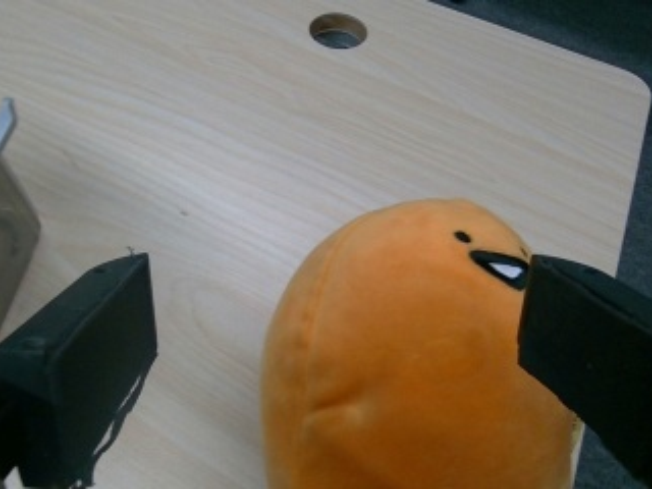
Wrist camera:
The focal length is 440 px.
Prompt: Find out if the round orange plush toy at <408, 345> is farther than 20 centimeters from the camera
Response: no

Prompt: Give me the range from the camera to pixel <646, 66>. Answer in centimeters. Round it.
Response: It's about 144 centimeters away.

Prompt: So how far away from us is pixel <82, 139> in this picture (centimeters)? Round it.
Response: That's 29 centimeters.

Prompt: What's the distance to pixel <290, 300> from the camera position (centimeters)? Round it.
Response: That's 17 centimeters.

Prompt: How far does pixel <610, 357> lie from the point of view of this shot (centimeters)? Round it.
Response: 7 centimeters or so.

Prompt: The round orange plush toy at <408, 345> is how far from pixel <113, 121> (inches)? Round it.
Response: Around 11 inches.

